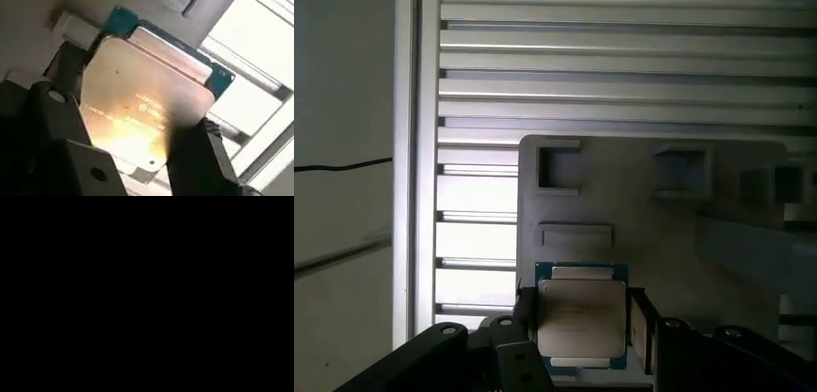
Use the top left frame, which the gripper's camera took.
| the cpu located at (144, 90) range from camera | 13.7 cm |
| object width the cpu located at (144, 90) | 3.8 cm |
